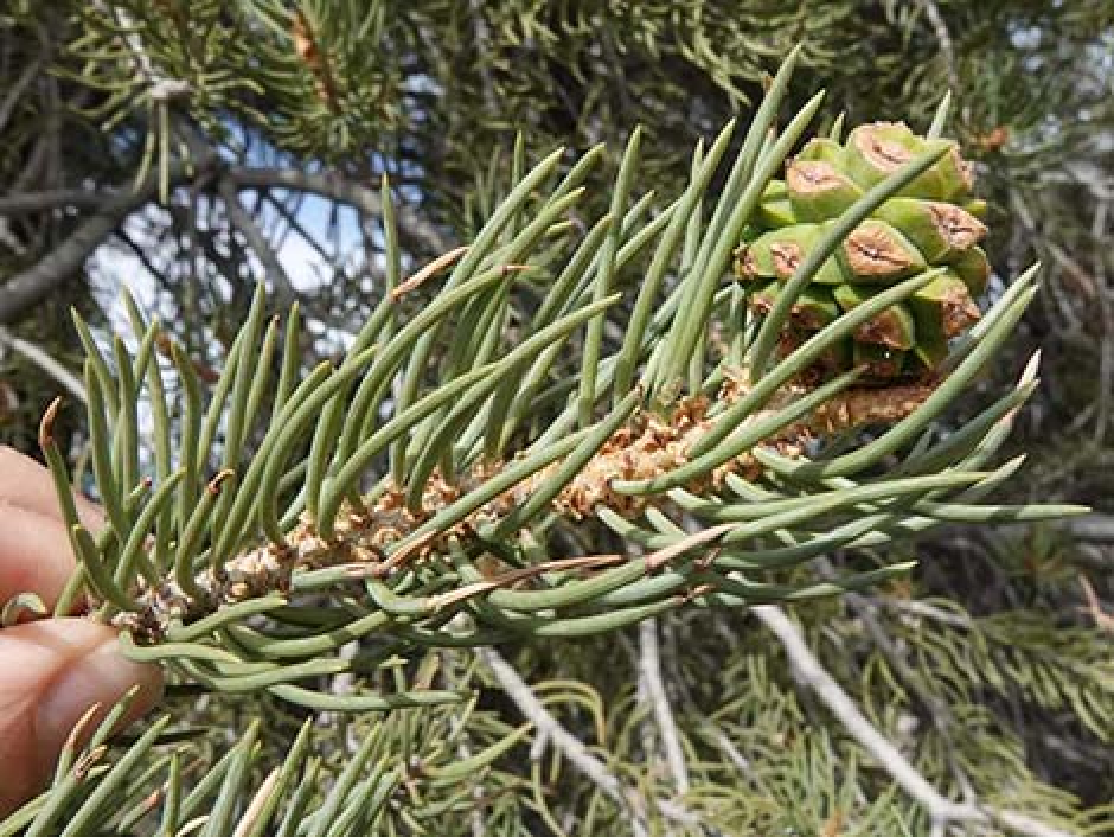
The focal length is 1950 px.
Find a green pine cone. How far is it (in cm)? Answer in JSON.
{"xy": [873, 250], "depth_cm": 24.3}
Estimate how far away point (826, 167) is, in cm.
24.8
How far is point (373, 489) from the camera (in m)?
0.27
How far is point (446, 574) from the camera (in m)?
0.26
